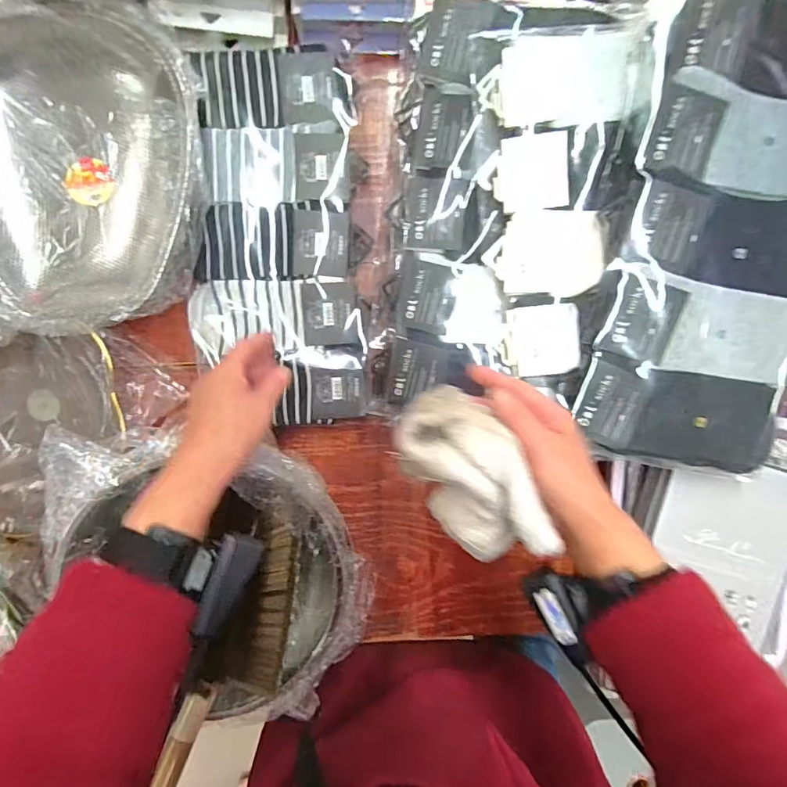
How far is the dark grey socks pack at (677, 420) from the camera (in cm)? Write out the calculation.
Opposite edges: (577, 396), (774, 436)
Real span ≈ 19.0 cm
Apparent span = √((774 - 577)² + (436 - 396)²) = 201 px
Focal length ≈ 470 px
Distance = focal length · real span / apparent span = 470 · 19.0 / 201 = 44.4 cm
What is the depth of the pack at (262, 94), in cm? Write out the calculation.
Opposite edges: (200, 88), (352, 91)
Real span ≈ 16.4 cm
Apparent span = √((352 - 200)² + (91 - 88)²) = 152 px
Distance = focal length · real span / apparent span = 470 · 16.4 / 152 = 50.7 cm
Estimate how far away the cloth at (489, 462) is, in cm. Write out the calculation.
Opposite edges: (438, 385), (541, 557)
Real span ≈ 15.2 cm
Apparent span = √((541 - 438)² + (557 - 385)²) = 200 px
Distance = focal length · real span / apparent span = 470 · 15.2 / 200 = 35.7 cm
